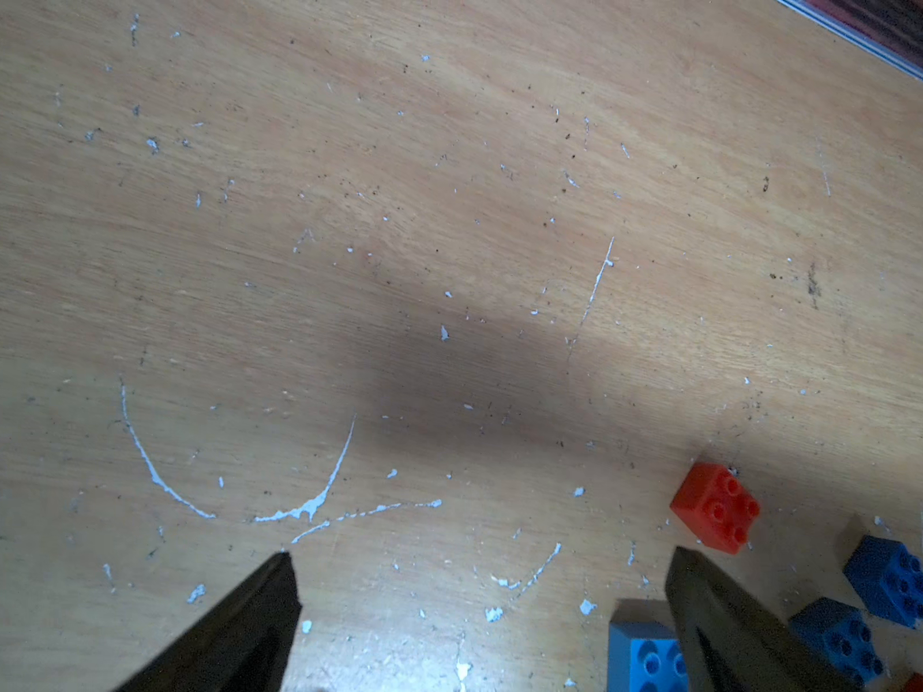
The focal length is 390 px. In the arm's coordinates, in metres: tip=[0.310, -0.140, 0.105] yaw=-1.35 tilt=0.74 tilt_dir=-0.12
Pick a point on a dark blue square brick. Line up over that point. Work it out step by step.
Dark blue square brick: at (885, 572)
Spot straight below the gripper: (417, 508)
Offset right in the image ≈ 0.270 m
Offset up in the image ≈ -0.042 m
Image right, in the arm's axes = (cos(yaw), sin(yaw)) = (cos(-1.35), sin(-1.35)) = (0.219, -0.976)
Image up, in the arm's axes = (-sin(yaw), cos(yaw)) = (0.976, 0.219)
Move = offset right × image right + offset up × image up = 0.270 × (0.219, -0.976) + (-0.042) × (0.976, 0.219) = (0.018, -0.273) m
Goal = tip + move = (0.310, -0.140) + (0.018, -0.273) = (0.328, -0.413) m
Distance to move = √(0.018² + (-0.273)²) = 0.274 m
Lined up before moving (within 0.02 m)? 0.274 ≥ 0.02, so no
